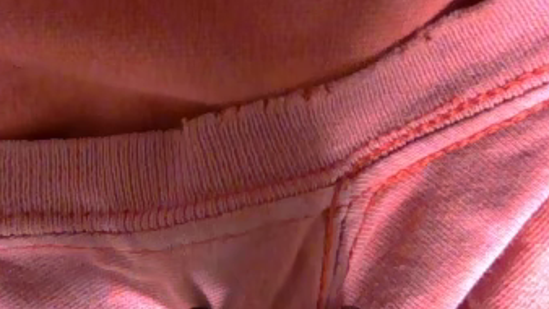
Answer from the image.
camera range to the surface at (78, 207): 9.4 cm
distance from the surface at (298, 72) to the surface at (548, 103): 4.4 cm
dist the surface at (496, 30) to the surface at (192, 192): 5.9 cm
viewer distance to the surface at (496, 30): 8.7 cm
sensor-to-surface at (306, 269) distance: 9.8 cm
